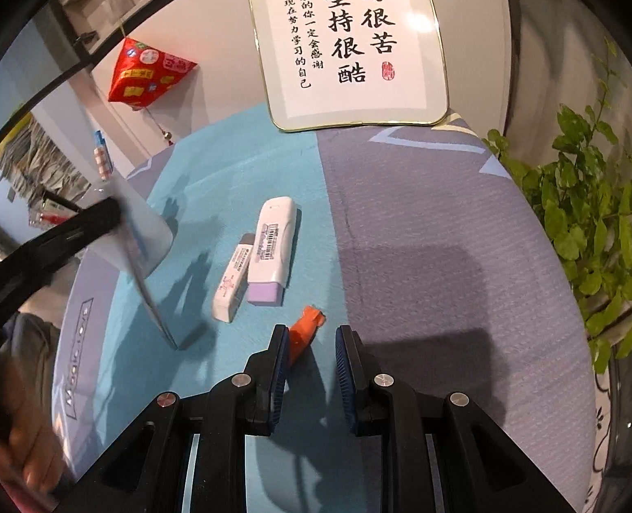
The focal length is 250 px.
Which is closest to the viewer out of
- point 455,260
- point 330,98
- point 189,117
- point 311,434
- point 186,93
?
point 311,434

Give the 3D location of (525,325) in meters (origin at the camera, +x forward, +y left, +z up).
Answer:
(0.100, -0.117, -0.037)

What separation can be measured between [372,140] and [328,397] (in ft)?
0.70

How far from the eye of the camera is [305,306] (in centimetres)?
14.7

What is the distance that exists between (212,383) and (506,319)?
180mm

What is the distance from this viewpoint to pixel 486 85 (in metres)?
0.43

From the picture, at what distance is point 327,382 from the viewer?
0.12m

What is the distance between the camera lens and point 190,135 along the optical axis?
38.3 centimetres

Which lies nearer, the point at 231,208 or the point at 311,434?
the point at 311,434

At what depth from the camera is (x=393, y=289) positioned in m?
0.14

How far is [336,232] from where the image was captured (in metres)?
0.17

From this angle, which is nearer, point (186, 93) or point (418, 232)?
point (418, 232)

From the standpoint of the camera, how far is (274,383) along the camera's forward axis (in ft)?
0.25

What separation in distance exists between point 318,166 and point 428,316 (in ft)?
0.51

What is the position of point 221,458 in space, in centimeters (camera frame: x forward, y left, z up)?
(4.2, 2.2, -4.7)

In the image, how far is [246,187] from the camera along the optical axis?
0.23 m

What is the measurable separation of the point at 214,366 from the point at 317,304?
7.8 centimetres

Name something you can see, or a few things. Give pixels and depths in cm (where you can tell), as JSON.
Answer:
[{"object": "green plant", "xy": [590, 202]}, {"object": "white eraser", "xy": [230, 285], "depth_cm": 15.8}, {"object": "framed calligraphy board", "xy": [353, 55], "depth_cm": 18.8}]
